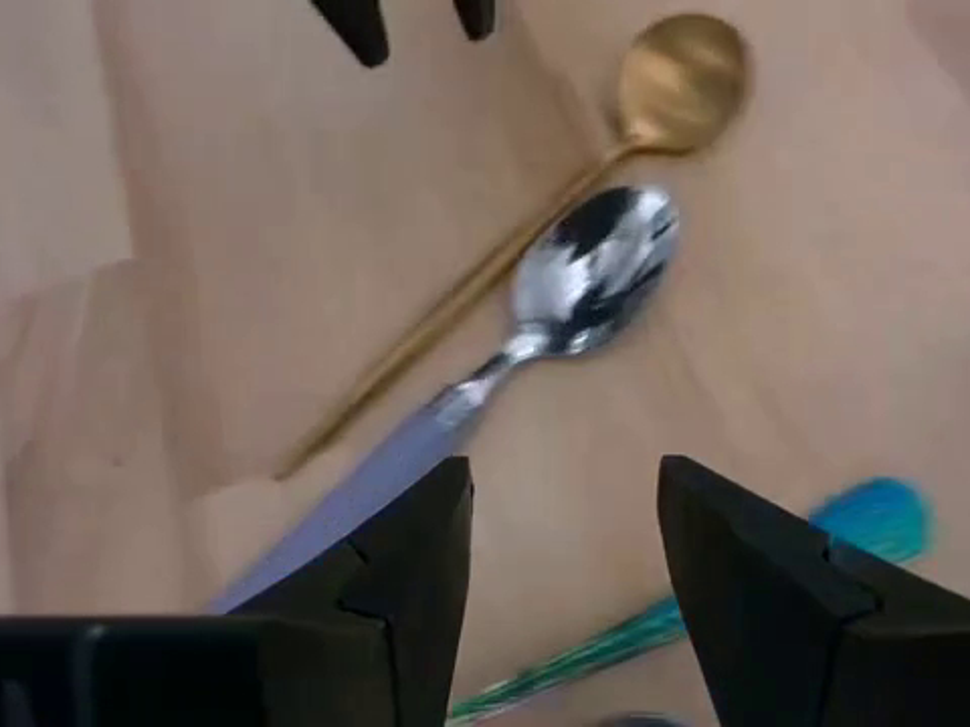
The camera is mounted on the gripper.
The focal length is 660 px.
If pixel rows were numbered from the bottom of the photo upward, which of the silver spoon located at column 591, row 269 or the gold spoon located at column 682, row 87 would sit on a higher-numbered row? -> the gold spoon
Reading the image from its top edge downward, does the gold spoon located at column 682, row 87 come after the silver spoon located at column 591, row 269? -> no
